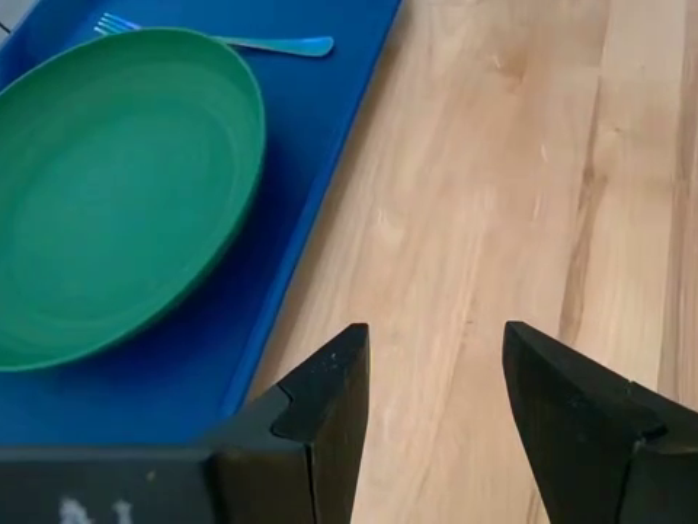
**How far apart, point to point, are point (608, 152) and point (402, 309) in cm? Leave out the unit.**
15.3

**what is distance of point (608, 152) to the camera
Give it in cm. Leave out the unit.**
26.4

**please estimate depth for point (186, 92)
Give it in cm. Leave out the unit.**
36.0

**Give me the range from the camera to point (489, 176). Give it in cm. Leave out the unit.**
28.0

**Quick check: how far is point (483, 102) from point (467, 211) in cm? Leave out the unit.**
8.5

